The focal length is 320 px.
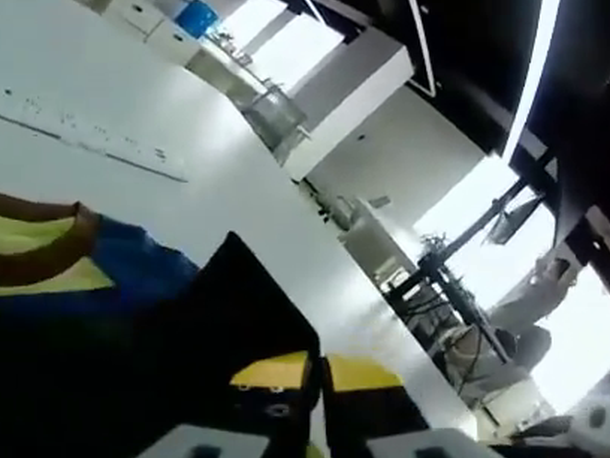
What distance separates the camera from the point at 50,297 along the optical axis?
123 millimetres

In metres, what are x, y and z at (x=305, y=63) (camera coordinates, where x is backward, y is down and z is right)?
(-5.206, -3.007, -0.001)

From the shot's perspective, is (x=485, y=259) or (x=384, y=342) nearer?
(x=384, y=342)

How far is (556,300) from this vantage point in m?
1.749

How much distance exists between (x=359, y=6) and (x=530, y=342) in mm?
4748

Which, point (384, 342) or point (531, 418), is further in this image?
point (531, 418)

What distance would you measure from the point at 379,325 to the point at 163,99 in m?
0.544

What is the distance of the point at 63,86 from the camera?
25.1 centimetres

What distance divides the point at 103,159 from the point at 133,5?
6.596ft

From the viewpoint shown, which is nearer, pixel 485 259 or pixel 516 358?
pixel 516 358

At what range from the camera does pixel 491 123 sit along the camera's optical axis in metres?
3.946

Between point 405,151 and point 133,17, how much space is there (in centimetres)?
435.6

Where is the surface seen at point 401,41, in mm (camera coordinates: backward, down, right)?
(-3887, -2748, 1402)

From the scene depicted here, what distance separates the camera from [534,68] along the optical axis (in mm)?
1797

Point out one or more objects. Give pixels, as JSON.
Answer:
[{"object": "garment", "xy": [48, 319]}]

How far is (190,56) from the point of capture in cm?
200.3

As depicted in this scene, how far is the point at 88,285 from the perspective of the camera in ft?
0.495

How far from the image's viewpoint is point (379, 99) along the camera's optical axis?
4419mm
